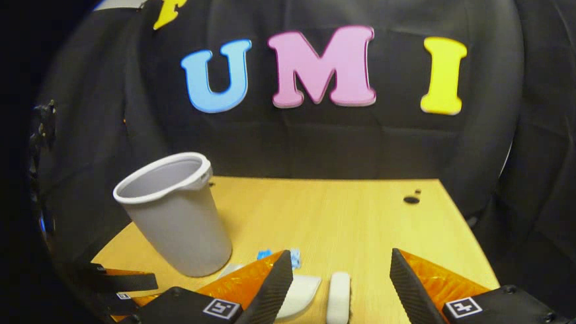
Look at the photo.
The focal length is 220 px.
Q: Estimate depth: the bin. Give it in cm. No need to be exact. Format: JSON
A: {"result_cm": 30}
